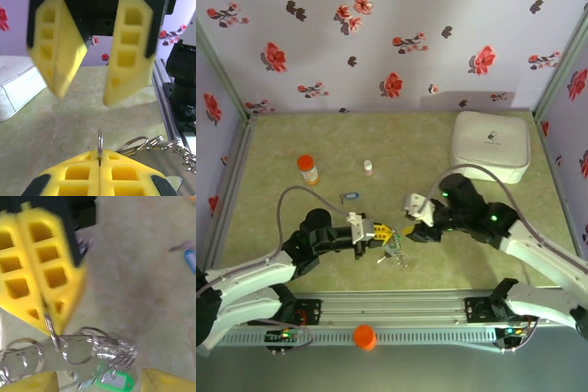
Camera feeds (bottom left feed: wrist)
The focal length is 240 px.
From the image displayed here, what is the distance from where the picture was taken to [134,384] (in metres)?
0.287

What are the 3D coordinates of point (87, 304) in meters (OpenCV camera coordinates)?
(-0.014, 0.015, 0.333)

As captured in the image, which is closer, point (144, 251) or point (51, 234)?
point (51, 234)

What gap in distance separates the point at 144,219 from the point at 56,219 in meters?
0.328

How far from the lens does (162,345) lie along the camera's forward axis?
0.313 metres

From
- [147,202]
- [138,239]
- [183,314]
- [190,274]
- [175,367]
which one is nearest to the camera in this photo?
[175,367]

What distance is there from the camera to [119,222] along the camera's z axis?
40.6 centimetres

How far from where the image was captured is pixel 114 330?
0.318 meters

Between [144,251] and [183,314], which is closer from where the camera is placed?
[183,314]

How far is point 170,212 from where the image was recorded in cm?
42.4

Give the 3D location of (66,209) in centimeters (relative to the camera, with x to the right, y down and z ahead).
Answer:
(-1.6, -4.2, 11.6)

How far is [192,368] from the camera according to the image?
30.1cm

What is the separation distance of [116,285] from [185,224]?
0.582 feet

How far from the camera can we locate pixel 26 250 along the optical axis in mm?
114

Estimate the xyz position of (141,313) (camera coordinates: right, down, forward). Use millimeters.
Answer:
(60, 27, 331)

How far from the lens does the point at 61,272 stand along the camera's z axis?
4.74 inches

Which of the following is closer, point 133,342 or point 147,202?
point 133,342

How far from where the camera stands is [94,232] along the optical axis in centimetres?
39.3

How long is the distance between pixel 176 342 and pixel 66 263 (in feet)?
0.803

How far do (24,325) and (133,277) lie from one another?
0.170 meters

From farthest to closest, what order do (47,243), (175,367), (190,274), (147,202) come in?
(147,202) > (190,274) > (175,367) > (47,243)

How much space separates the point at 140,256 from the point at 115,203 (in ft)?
0.401
